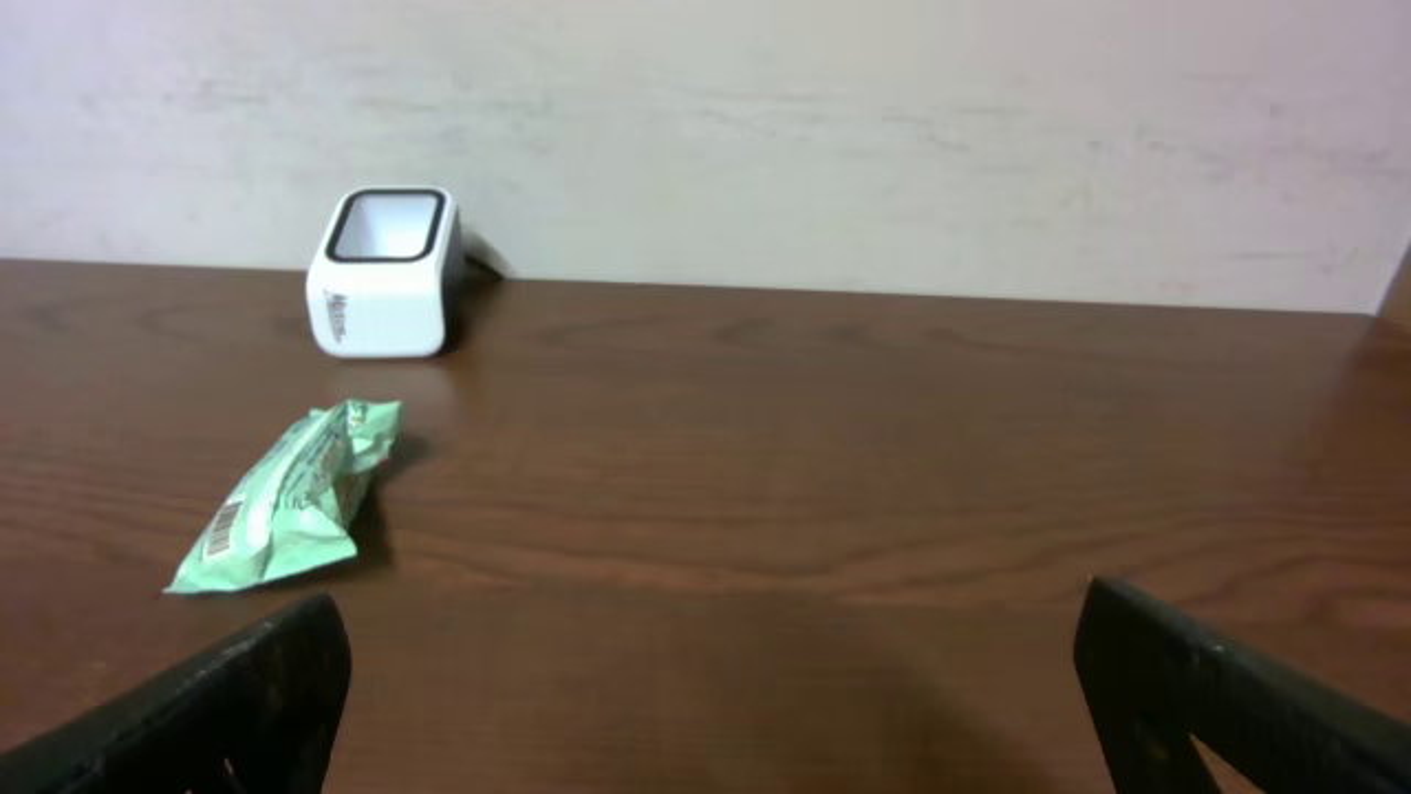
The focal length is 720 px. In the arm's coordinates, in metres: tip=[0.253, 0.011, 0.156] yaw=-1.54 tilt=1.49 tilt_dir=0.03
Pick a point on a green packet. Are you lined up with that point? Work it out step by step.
Green packet: pixel (276, 530)
Spot straight below the gripper: below the picture
Gap right in the picture: about -0.177 m
Gap up in the picture: about 0.164 m
Picture right, in the arm's axes = (cos(yaw), sin(yaw)) = (cos(-1.54), sin(-1.54)) = (0.031, -1.000)
Picture up, in the arm's axes = (-sin(yaw), cos(yaw)) = (1.000, 0.031)
Move = gap right * picture right + gap up * picture up = -0.177 * (0.031, -1.000) + 0.164 * (1.000, 0.031) = (0.159, 0.182) m
Goal = tip + move = (0.253, 0.011) + (0.159, 0.182) = (0.412, 0.193) m
Distance to move = sqrt(0.159^2 + 0.182^2) = 0.242 m
Lined up (within 0.02 m)? 0.242 >= 0.02, so no
